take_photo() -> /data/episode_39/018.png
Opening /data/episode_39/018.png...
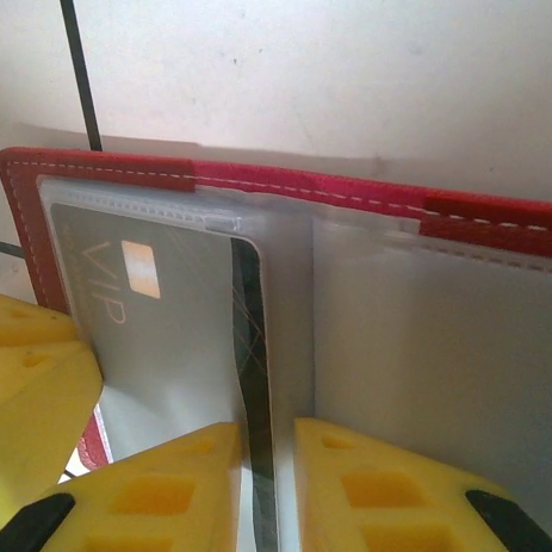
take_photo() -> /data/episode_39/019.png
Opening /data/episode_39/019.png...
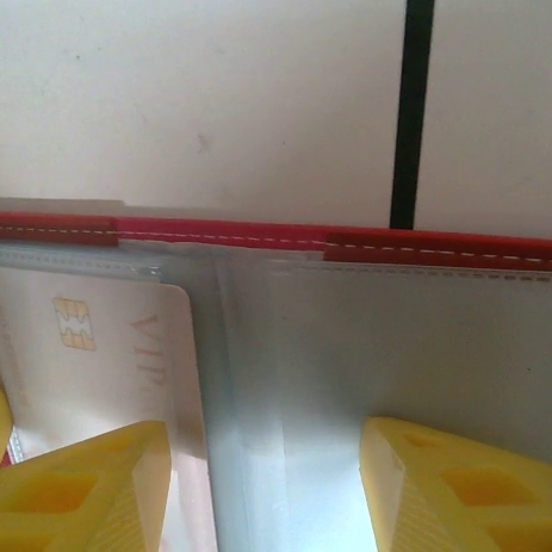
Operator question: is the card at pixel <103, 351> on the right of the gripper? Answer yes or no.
No
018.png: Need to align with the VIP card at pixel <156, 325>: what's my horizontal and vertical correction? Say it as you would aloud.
Two centimetres to the left and two centimetres up
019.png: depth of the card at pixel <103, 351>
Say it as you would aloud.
Ten centimetres
